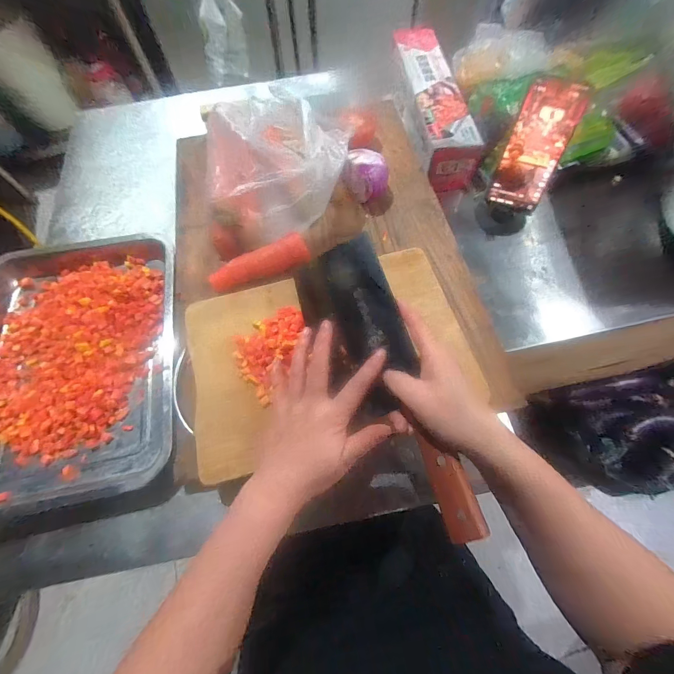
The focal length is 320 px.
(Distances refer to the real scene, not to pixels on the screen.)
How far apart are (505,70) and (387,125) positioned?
0.223 metres

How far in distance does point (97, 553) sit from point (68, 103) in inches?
73.61

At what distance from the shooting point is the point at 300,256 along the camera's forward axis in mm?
409

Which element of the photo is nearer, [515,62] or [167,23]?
[515,62]

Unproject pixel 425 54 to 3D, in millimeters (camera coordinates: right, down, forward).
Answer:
(158, -505, 579)

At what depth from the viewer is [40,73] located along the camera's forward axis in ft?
4.186

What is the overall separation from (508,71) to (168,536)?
83.4 cm

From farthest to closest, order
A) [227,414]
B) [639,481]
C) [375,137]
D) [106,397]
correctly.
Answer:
[639,481], [375,137], [106,397], [227,414]

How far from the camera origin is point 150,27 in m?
1.206

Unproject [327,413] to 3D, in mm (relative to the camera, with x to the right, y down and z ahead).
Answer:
(-9, 69, 292)

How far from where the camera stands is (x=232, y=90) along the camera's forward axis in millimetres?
791

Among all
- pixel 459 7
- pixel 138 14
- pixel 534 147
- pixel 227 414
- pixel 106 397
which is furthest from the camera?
pixel 459 7

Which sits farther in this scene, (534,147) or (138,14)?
(138,14)

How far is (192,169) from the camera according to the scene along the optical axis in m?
0.501

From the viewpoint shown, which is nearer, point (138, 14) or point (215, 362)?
point (215, 362)

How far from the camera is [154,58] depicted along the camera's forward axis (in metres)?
1.272

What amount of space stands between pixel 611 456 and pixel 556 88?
94.6 cm

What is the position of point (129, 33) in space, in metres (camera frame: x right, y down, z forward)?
(-0.779, -1.138, 1.213)

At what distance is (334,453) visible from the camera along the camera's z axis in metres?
0.284

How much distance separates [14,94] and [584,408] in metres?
2.303

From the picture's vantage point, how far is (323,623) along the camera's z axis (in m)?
0.343

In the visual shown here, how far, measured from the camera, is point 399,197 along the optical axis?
480mm

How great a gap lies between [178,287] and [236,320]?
0.367 ft
